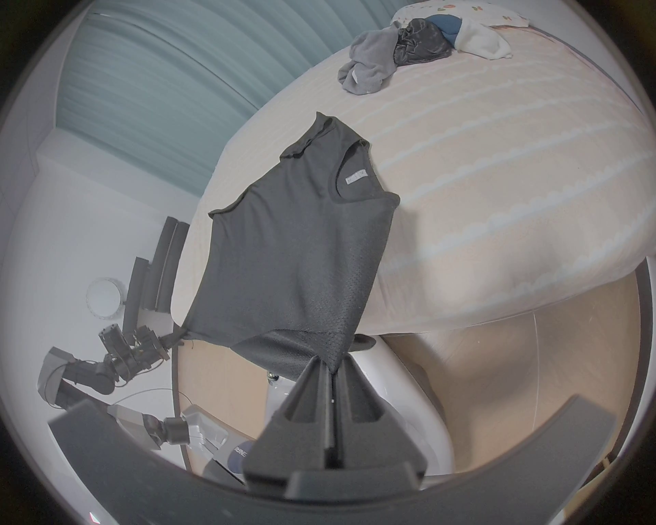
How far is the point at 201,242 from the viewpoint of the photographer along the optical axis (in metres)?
0.623

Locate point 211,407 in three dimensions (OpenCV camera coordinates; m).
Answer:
(-1.040, 1.292, 1.120)

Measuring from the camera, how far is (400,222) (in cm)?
20.1

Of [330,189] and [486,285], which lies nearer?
[486,285]

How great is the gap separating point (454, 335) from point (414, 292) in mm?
393

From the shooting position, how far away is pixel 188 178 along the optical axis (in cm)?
181.8

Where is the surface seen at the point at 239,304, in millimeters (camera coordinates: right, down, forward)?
(-182, 86, 336)

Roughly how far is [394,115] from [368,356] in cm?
47.6

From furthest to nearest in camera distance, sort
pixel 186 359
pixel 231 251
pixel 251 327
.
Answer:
pixel 186 359 → pixel 231 251 → pixel 251 327

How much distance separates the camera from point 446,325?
0.174 m

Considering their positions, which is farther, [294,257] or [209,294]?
[209,294]

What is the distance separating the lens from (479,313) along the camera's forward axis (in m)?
0.147

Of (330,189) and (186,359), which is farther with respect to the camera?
(186,359)

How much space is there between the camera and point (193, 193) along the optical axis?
6.871ft

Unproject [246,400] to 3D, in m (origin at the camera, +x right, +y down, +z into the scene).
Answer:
(-0.537, 0.912, 0.924)

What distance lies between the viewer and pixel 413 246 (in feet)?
0.608

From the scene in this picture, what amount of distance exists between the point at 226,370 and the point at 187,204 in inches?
88.34

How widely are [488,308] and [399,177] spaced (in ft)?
0.634

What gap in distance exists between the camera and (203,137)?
1339 millimetres

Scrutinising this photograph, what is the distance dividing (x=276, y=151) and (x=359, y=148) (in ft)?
1.038

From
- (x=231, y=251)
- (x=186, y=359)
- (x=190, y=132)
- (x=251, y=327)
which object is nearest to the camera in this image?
(x=251, y=327)

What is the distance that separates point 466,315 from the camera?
154 millimetres

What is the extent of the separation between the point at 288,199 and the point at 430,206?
0.825 feet
